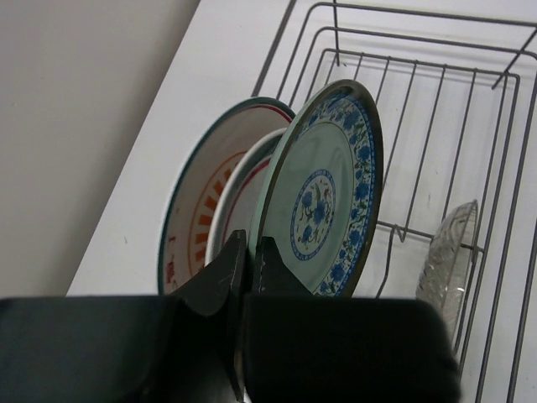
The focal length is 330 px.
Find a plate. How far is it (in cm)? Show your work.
Location: (211, 163)
Opposite edges: (158, 275), (264, 97)
Apparent size = sqrt((264 - 158)**2 + (275 - 97)**2) = 207 px
Real size ~ 12.9 cm
Distance from the camera = focal length * real size / apparent size = 330 * 12.9 / 207 = 20.6 cm
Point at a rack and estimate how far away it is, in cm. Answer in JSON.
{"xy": [489, 105], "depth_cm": 35.4}
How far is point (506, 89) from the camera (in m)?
0.36
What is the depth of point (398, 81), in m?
0.38
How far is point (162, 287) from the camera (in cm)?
17.6
